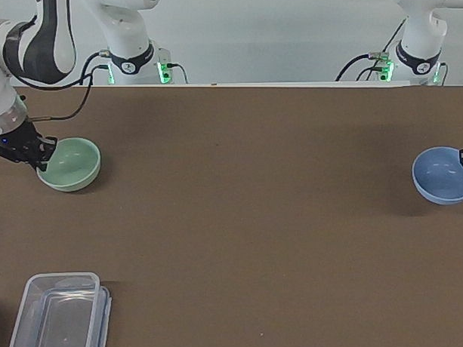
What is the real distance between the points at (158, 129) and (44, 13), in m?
0.41
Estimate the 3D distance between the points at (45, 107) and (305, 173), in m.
0.69
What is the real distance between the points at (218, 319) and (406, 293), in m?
0.37
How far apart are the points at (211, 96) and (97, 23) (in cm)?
34.3
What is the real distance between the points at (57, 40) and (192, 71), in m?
1.21
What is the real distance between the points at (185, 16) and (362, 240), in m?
1.21
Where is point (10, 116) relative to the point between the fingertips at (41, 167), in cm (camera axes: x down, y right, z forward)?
-8.9, 4.3, -19.5
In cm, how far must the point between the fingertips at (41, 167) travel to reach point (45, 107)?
23.2
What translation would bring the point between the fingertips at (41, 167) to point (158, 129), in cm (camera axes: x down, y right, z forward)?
-9.8, 22.8, 12.2
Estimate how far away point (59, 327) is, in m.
0.86
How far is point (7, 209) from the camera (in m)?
1.01
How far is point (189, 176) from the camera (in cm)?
107.3
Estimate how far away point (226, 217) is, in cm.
101.4
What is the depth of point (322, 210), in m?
1.03
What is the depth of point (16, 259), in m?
0.94
